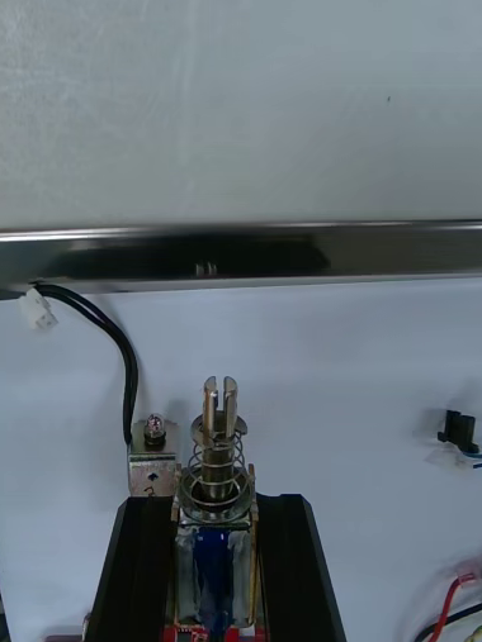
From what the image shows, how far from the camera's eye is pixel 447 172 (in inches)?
5.34

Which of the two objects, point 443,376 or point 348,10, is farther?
point 443,376

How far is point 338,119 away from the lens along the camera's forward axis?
0.13m

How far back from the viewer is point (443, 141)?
5.21 inches

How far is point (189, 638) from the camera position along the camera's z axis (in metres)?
0.18

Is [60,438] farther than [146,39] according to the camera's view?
Yes

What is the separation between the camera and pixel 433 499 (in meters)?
0.17

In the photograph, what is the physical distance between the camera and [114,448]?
0.15 metres

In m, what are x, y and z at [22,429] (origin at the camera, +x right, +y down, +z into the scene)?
(-0.065, 0.032, 0.147)

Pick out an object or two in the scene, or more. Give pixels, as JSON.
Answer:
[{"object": "black cable", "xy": [109, 333]}]

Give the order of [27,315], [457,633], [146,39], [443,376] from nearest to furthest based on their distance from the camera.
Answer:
[146,39]
[27,315]
[443,376]
[457,633]

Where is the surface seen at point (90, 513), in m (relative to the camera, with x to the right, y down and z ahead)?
(-0.048, 0.061, 0.161)

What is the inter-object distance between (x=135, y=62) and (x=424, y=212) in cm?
8.7

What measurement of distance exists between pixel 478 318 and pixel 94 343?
113 millimetres

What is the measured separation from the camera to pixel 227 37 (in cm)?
11.6

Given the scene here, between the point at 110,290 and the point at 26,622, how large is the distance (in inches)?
4.91

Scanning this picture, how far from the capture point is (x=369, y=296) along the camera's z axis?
0.14 metres

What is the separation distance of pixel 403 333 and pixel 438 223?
34mm
